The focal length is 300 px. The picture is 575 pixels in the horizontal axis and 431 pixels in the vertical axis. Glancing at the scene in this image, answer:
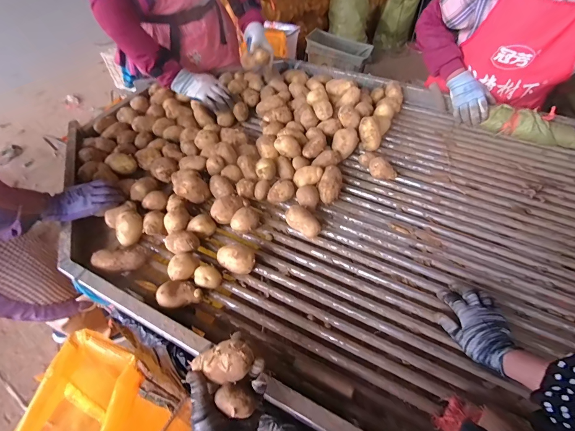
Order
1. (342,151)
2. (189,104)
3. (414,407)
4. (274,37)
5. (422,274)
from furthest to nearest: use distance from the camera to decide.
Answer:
(274,37)
(189,104)
(342,151)
(422,274)
(414,407)

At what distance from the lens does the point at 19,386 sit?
3.781 feet

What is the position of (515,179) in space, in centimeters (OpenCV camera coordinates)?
(58.0, -9.2, 77.7)

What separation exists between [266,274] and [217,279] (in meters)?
0.10

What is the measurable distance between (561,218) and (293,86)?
0.81 meters

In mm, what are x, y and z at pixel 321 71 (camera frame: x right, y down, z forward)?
(118, -500, 1058)

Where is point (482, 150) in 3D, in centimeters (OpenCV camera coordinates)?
(53.9, -17.9, 84.2)

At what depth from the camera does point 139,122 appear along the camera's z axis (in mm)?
911

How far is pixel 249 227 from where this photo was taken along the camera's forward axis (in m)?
0.68

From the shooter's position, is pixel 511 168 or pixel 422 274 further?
pixel 511 168

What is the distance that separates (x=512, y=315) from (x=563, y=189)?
1.310 ft

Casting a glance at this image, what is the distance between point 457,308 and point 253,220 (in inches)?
17.20

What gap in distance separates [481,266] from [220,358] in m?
0.55

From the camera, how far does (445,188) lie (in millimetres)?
774

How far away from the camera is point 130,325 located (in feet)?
2.23

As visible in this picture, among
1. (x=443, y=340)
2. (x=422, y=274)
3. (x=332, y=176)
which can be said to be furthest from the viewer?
(x=332, y=176)

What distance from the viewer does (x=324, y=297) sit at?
60.9cm

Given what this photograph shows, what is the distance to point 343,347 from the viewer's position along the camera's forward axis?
546 mm

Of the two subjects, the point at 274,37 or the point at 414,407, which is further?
the point at 274,37

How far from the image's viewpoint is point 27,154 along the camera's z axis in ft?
6.30

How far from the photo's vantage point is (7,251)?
71.5cm

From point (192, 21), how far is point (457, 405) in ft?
3.72

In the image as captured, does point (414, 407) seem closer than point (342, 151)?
Yes
